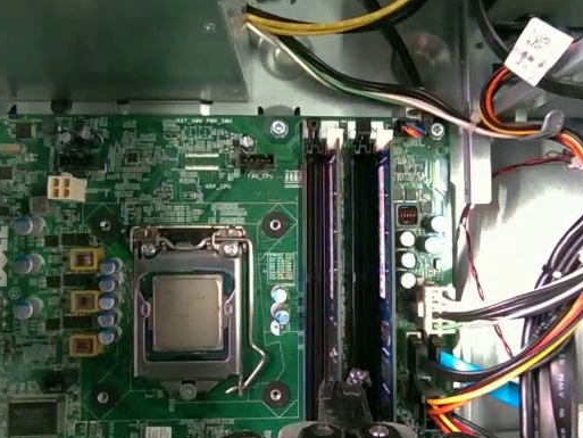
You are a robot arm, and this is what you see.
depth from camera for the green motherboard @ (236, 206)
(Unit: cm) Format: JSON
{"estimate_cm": 20.4}
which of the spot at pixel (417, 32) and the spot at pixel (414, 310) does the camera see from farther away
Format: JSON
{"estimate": "spot at pixel (417, 32)"}
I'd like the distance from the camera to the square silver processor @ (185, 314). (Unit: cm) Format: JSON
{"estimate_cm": 19.5}
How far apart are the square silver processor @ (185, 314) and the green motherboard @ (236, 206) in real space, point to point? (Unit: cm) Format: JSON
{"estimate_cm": 5.2}
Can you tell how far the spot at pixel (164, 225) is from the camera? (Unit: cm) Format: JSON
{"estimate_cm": 20.1}
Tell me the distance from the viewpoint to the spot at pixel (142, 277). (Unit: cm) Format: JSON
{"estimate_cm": 19.7}
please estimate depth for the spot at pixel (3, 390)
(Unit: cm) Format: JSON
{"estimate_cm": 19.8}
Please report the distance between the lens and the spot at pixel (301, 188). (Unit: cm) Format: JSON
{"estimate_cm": 20.4}
